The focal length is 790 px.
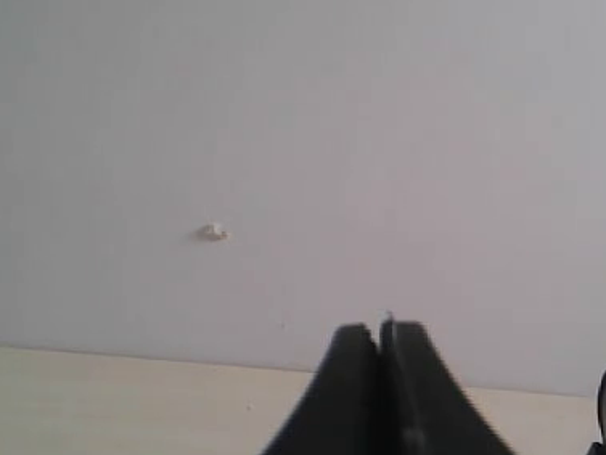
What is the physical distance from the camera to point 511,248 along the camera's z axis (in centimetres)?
78.3

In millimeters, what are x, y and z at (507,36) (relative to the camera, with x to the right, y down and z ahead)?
(185, -174, 698)

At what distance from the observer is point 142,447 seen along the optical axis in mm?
612

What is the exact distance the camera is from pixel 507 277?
795 millimetres

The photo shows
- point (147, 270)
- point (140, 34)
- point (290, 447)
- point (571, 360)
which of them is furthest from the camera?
point (571, 360)

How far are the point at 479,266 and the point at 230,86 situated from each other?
308 millimetres

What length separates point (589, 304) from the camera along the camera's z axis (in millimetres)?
830

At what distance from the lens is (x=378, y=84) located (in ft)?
2.268

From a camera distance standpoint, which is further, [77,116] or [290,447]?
[77,116]

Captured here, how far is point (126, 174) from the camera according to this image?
26.69 inches

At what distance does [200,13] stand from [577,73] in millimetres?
356

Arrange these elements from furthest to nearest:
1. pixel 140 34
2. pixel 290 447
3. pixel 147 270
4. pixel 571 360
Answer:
pixel 571 360 > pixel 147 270 > pixel 140 34 > pixel 290 447

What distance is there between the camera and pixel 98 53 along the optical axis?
636mm

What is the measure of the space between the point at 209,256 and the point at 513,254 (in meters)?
0.302

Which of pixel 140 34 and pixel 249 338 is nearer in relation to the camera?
pixel 140 34

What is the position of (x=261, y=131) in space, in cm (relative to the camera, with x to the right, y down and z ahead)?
(-3.6, -8.4, 68.7)

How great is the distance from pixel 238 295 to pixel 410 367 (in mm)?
647

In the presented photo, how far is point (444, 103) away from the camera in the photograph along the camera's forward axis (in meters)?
0.711

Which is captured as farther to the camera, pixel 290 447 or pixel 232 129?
pixel 232 129

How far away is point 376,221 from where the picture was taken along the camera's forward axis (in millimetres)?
742

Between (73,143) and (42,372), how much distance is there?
19.1 centimetres

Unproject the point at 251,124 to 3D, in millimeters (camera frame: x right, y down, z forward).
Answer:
(-44, -89, 683)

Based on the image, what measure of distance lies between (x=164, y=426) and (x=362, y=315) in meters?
0.221
